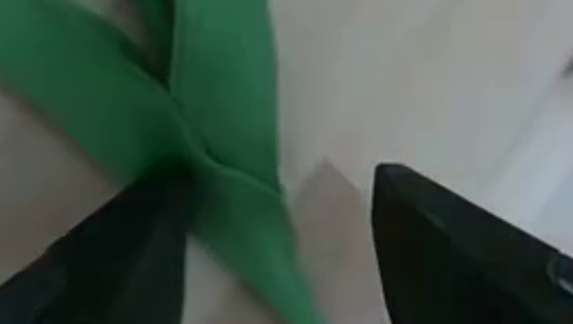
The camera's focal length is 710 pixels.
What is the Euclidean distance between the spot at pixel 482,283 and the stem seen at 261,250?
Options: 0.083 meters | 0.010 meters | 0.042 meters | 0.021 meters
0.042 meters
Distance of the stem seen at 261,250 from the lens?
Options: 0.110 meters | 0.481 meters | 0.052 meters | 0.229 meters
0.110 meters
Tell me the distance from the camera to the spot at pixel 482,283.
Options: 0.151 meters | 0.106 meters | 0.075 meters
0.075 meters
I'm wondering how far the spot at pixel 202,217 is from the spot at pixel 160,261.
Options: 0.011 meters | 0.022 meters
0.022 meters
